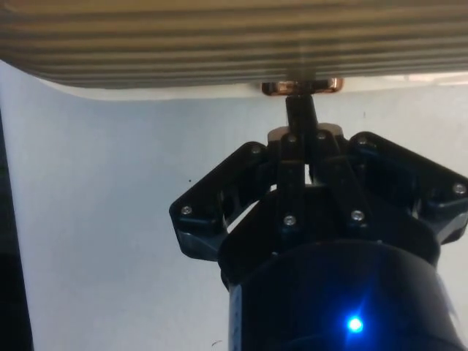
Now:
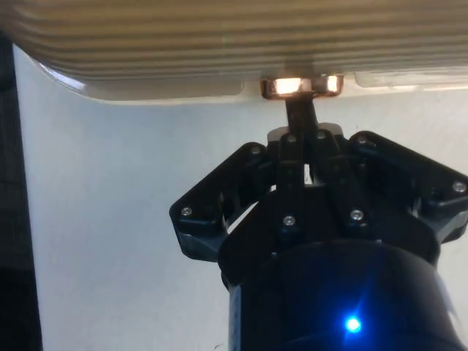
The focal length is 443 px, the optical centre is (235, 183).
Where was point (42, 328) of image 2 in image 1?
[32, 326]
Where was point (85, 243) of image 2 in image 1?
[74, 238]
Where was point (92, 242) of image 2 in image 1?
[82, 238]
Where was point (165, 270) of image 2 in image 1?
[159, 267]
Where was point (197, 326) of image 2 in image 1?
[194, 323]
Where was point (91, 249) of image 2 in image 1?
[80, 245]
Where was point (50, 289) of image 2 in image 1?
[39, 287]
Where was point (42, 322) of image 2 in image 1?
[32, 320]
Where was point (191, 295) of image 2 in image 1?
[187, 292]
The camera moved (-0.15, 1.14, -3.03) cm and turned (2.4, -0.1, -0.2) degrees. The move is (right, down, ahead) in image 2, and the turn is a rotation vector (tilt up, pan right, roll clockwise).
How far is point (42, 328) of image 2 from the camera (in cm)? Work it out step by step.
Match in image 1: (32, 326)
Lens distortion: small
Corrected for the turn = (32, 326) rotated by (-2.4, 0.1, 0.2) degrees = (29, 346)
Disparity in y = 346 − 328 = 18 px
Pixels from centre = 346 − 183 = 163 px
Depth = (focal length × move down − pixels from centre × move ahead) / disparity = (443 × 1.14 − 163 × (-3.03)) / 18 = (505.02 − (-493.89)) / 18 = 998.91 / 18 = 55.5 cm
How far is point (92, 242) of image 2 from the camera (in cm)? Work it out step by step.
Match in image 1: (82, 238)
Lens distortion: small
Corrected for the turn = (82, 238) rotated by (-2.4, 0.1, 0.2) degrees = (82, 256)
Disparity in y = 256 − 242 = 14 px
Pixels from centre = 256 − 183 = 73 px
Depth = (focal length × move down − pixels from centre × move ahead) / disparity = (443 × 1.14 − 73 × (-3.03)) / 14 = (505.02 − (-221.19)) / 14 = 726.21 / 14 = 51.9 cm
